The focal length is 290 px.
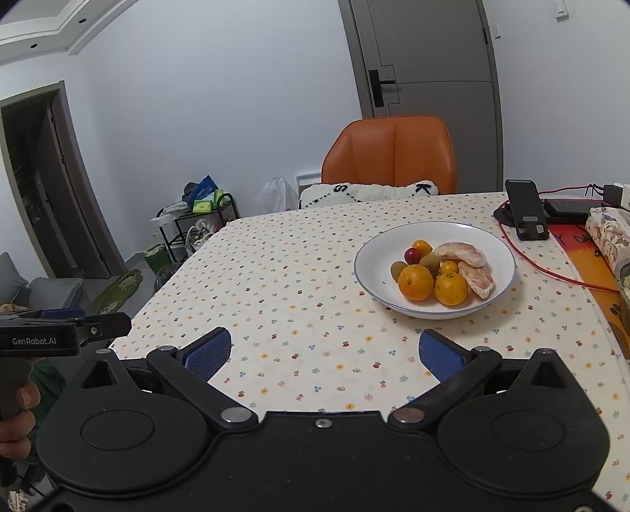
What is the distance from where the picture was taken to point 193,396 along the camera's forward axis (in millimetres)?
61

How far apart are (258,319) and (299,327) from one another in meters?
0.062

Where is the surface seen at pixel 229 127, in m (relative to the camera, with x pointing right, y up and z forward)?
(-0.651, 0.915, 1.806)

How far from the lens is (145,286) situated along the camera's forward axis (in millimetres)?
2113

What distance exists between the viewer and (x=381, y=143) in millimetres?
928

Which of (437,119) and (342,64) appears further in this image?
(342,64)

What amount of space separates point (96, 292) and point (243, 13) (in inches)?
107.88

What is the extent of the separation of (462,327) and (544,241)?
25.3 cm

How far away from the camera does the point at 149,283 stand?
2144mm

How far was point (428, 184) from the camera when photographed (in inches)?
31.14

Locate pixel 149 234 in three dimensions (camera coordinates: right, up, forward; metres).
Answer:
(-1.657, 0.238, 2.431)

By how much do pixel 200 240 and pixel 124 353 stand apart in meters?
1.561

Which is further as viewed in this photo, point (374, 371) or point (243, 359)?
point (243, 359)

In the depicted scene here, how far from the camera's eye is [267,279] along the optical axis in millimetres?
460

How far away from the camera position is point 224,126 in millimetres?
1809

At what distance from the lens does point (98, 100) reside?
1.760 m

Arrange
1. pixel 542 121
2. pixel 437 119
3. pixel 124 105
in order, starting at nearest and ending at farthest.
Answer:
1. pixel 437 119
2. pixel 542 121
3. pixel 124 105

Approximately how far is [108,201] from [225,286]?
8.795 feet

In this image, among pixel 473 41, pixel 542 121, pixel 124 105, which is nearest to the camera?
pixel 542 121

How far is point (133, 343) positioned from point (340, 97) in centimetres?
171.8

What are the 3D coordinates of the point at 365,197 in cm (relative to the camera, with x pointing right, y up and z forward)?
(13.0, 19.4, 89.5)

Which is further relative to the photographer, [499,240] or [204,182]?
[204,182]

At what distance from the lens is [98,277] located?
8.246ft
